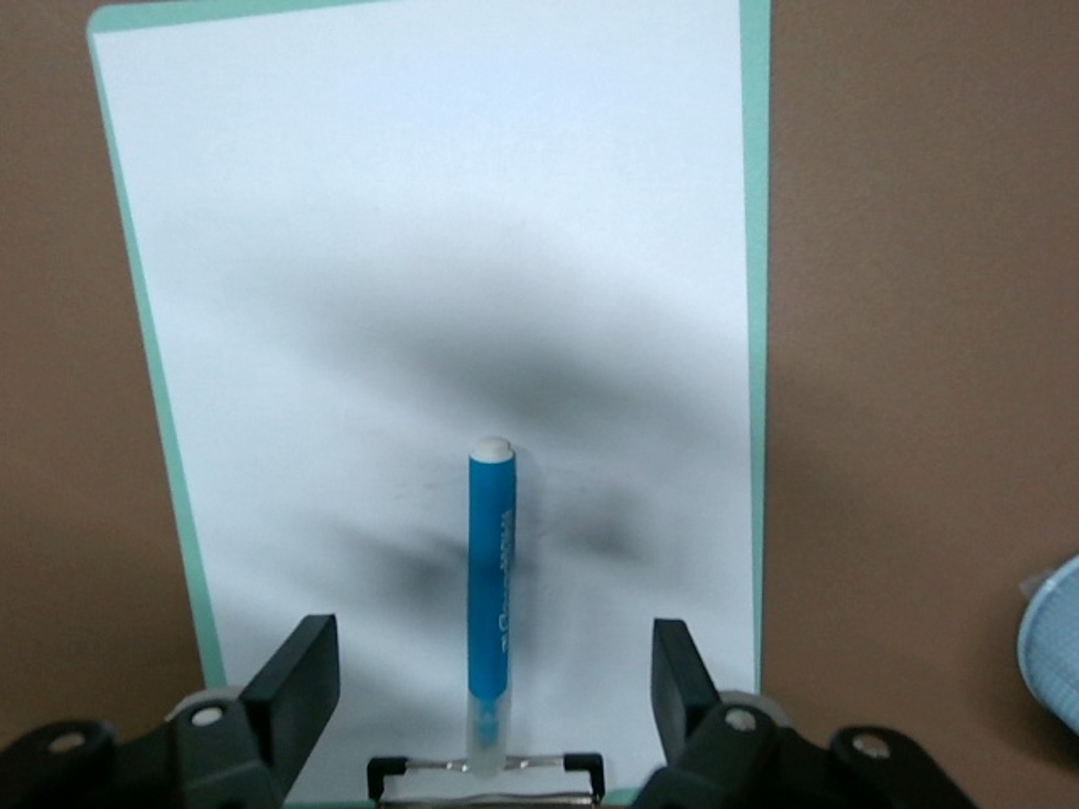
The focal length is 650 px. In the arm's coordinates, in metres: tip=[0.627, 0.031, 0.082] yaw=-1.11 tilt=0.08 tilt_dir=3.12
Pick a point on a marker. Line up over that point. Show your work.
Marker: pixel (489, 573)
Going straight down, the gripper lands at: (518, 534)
Offset right in the picture: about -0.011 m
Offset up in the picture: about -0.013 m
Picture right, in the arm's axes = (cos(yaw), sin(yaw)) = (cos(-1.11), sin(-1.11)) = (0.445, -0.896)
Picture up, in the arm's axes = (-sin(yaw), cos(yaw)) = (0.896, 0.445)
Move = offset right * picture right + offset up * picture up = -0.011 * (0.445, -0.896) + (-0.013) * (0.896, 0.445) = (-0.017, 0.004) m
New position = tip + move = (0.627, 0.031) + (-0.017, 0.004) = (0.610, 0.035) m
Length of the move = sqrt((-0.017)^2 + 0.004^2) = 0.017 m
Lined up before the move (within 0.02 m)? 0.017 < 0.02, so yes
